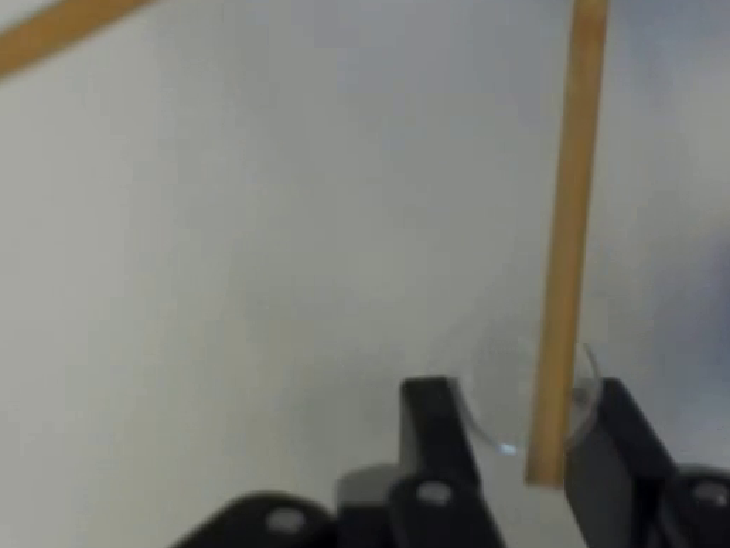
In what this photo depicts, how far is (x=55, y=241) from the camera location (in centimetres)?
20.3

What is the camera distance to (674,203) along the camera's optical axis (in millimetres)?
230

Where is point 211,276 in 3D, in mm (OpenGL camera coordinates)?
(-31, -1, -208)

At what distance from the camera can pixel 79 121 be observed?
0.206 m

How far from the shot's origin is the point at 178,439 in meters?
0.204

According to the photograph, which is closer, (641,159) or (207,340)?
(207,340)

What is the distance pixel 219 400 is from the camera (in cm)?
20.6

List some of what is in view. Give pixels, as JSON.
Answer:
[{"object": "clear cap", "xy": [497, 400]}]

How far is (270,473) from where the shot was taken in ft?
0.679

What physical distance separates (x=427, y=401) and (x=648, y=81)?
4.29 inches

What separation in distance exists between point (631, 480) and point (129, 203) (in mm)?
116

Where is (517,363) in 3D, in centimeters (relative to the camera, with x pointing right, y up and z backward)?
(3.2, -1.9, -21.9)

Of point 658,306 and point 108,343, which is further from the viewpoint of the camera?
point 658,306

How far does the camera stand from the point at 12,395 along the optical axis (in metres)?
0.199

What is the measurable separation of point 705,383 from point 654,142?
53 millimetres

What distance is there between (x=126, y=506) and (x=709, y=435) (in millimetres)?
124

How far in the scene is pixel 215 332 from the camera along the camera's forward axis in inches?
8.17
